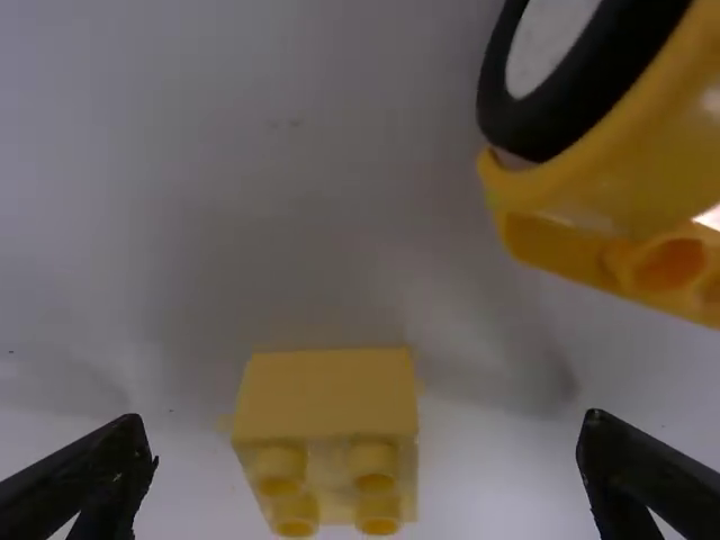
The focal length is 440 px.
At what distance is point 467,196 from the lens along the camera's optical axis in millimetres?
66

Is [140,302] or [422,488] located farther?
[422,488]

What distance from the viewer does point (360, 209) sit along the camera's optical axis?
2.64 inches

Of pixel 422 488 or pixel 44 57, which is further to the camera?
pixel 422 488

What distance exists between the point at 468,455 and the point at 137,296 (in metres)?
0.085

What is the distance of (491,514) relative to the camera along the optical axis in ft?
0.432

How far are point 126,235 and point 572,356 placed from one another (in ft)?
0.278

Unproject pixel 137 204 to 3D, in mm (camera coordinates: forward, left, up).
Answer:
(66, 34, 11)

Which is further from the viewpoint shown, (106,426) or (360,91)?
(106,426)

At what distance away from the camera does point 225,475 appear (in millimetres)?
115

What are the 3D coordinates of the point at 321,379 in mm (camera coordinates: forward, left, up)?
(82, 7, -19)

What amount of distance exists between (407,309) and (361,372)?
1.5 cm

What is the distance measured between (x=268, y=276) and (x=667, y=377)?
8.6 centimetres

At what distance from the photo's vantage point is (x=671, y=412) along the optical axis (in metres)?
0.101

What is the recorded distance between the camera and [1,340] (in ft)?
0.275

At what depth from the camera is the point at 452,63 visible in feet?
0.179

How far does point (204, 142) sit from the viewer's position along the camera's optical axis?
6.0cm

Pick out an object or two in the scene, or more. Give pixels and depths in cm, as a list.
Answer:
- small yellow brick (327, 396): 7.9 cm
